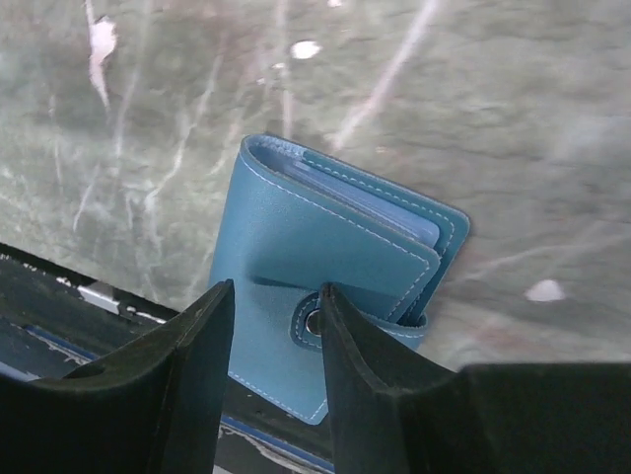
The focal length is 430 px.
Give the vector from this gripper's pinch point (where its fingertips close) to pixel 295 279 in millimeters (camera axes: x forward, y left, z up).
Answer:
(1, -7, 3)

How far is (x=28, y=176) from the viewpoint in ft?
0.69

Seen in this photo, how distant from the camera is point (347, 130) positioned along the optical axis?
13.6cm

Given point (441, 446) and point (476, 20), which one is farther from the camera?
point (476, 20)

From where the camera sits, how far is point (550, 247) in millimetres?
132

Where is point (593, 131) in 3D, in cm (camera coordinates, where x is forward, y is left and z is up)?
(11.3, -7.1, 2.7)

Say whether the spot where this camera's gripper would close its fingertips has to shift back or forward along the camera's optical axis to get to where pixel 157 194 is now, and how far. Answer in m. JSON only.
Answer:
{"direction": "forward", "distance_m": 0.032}

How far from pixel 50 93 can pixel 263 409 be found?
0.18 metres

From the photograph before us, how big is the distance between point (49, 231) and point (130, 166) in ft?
0.28

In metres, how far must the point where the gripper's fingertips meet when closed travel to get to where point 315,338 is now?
0.03

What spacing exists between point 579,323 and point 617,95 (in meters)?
0.07

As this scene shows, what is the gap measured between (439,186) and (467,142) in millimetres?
16

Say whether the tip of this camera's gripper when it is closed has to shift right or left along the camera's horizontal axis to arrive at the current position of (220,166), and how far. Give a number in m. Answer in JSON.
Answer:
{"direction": "left", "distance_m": 0.022}

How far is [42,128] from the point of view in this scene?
0.616ft

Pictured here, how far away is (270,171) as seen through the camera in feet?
0.45

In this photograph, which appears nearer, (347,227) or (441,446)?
(441,446)

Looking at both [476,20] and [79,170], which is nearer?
[476,20]

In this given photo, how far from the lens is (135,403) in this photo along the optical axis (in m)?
0.06

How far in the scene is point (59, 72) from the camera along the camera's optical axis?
0.549 feet

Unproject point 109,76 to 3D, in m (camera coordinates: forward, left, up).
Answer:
(0.159, 0.079, 0.062)

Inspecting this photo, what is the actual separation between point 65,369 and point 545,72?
1.073ft

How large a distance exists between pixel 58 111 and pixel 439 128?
0.16m

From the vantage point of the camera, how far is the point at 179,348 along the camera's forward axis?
8.4 cm

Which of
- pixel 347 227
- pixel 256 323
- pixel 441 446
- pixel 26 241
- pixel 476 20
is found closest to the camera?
pixel 441 446

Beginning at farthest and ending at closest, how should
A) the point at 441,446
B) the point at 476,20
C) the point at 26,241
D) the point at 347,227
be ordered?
the point at 26,241 → the point at 347,227 → the point at 476,20 → the point at 441,446

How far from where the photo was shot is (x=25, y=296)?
0.893 ft

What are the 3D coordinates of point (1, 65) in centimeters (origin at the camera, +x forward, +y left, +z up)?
(17.7, 13.7, 7.5)
